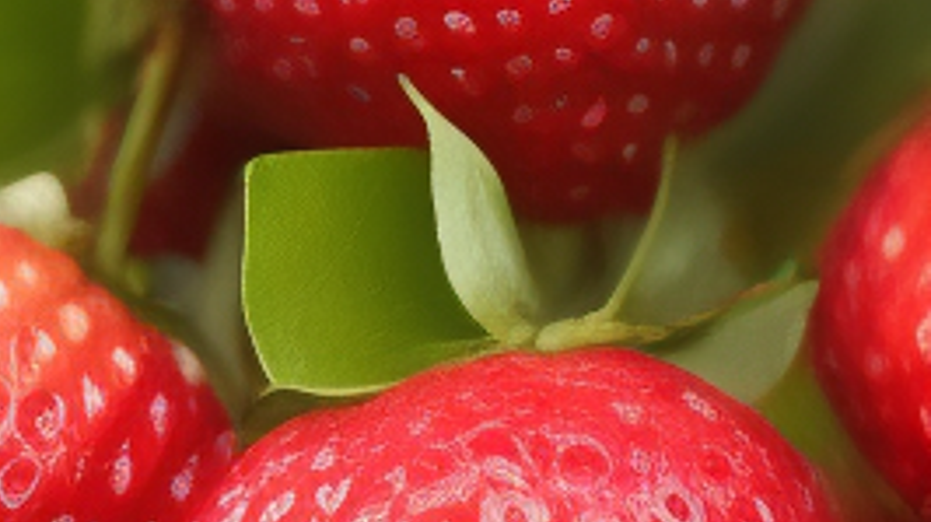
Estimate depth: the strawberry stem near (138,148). ~21.8 cm
